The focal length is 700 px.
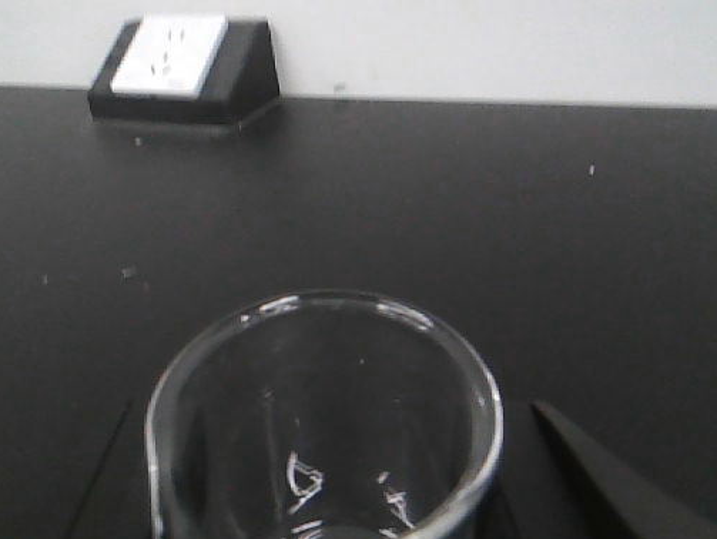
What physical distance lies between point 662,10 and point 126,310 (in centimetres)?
40.3

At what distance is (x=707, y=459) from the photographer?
25.0 cm

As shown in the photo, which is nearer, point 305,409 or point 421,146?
point 305,409

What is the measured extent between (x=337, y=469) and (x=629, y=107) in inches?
18.32

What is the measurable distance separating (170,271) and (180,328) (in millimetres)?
57

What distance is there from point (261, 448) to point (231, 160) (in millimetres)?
403

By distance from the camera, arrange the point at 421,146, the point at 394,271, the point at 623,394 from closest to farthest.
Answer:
the point at 623,394
the point at 394,271
the point at 421,146

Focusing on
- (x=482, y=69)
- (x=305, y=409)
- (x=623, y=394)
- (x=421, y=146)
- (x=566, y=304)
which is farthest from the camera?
(x=482, y=69)

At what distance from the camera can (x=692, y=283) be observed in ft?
1.12

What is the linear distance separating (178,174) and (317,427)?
390mm

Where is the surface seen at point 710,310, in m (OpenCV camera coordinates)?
(0.156, 0.018, 0.323)

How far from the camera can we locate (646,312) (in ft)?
1.06

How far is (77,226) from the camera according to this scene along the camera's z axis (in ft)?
1.46

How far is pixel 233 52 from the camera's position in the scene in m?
0.58

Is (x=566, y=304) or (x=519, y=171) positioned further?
(x=519, y=171)

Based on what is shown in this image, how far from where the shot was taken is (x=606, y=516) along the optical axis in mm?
84

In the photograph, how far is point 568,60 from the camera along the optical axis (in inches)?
20.95

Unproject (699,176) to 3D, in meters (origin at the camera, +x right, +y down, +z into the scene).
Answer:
(0.202, -0.056, 0.432)

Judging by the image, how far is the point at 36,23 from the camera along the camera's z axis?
2.283 feet

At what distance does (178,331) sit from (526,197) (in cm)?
22.0

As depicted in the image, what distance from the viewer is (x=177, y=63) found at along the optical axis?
583 mm

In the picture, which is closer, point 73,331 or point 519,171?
point 73,331

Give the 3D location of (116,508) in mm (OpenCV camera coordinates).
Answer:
(-30, 29, 87)
